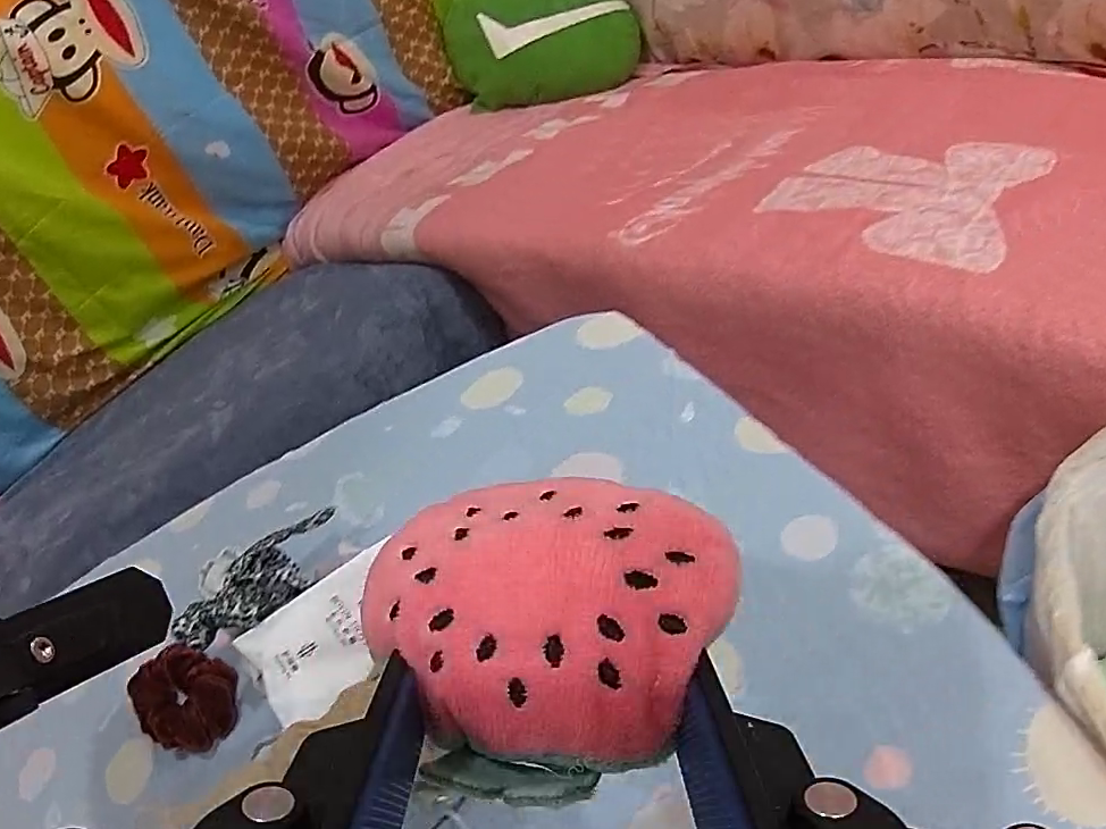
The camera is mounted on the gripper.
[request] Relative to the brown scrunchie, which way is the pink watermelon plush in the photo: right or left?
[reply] Right.
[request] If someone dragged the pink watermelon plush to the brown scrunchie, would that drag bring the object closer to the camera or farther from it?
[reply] Farther.
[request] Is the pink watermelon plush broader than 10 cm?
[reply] No.
